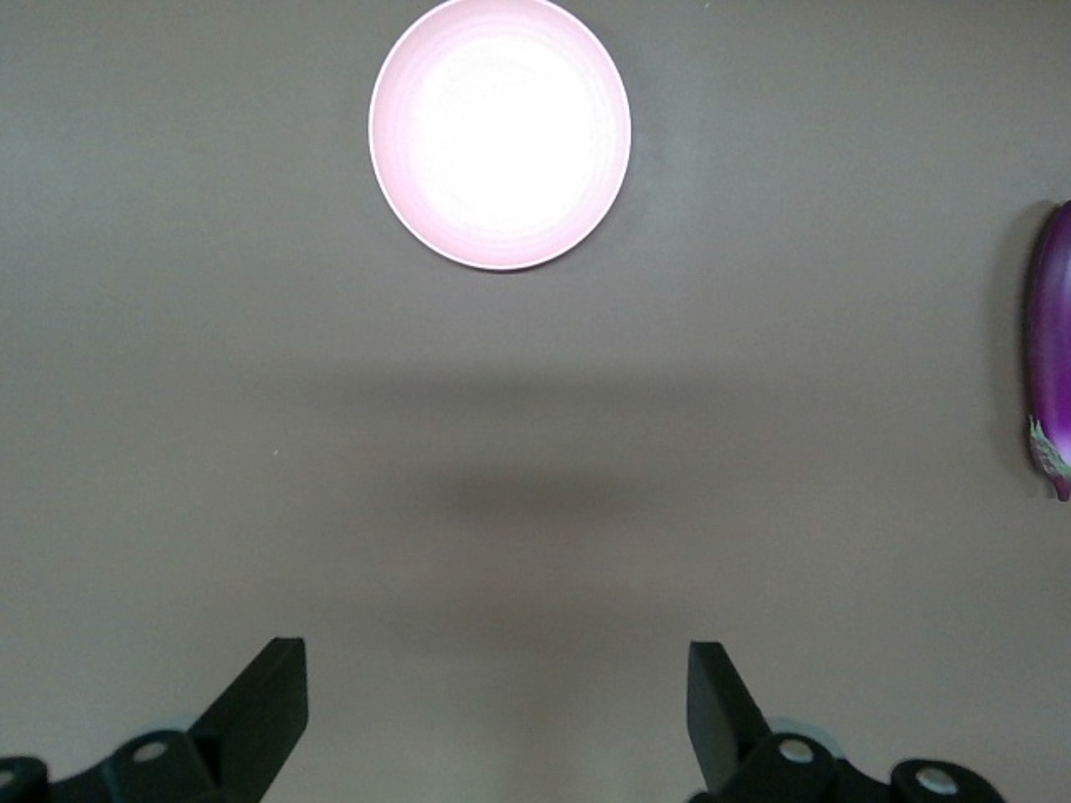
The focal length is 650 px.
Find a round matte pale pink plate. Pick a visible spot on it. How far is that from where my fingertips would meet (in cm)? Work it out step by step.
Where the fingertips would meet: at (500, 653), depth ≈ 16.4 cm
Round matte pale pink plate: at (499, 129), depth ≈ 49.9 cm
Ahead = object depth − fingertip depth = 49.9 − 16.4 = 33.5 cm
Right of the fingertips ≈ -2.1 cm
Down from the fingertips ≈ -27.8 cm
Straight-line distance = √(ahead² + right² + down²) = √(33.5² + (-2.1)² + (-27.8)²) = 43.6 cm
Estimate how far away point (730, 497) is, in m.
0.561
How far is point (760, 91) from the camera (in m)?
0.496
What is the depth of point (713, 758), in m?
0.127
